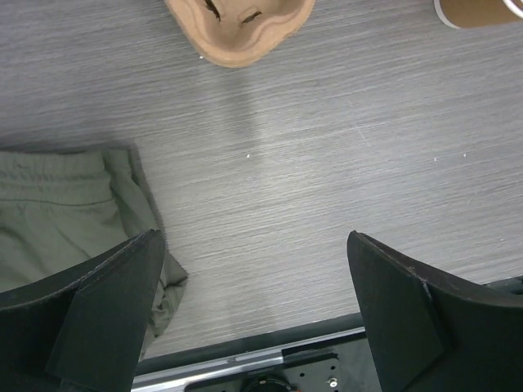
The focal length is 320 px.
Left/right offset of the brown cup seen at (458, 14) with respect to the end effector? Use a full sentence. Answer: Taken left-right from the claw, the brown cup seen at (458, 14) is located 179mm to the right.
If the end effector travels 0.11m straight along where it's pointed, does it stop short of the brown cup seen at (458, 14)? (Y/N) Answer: Y
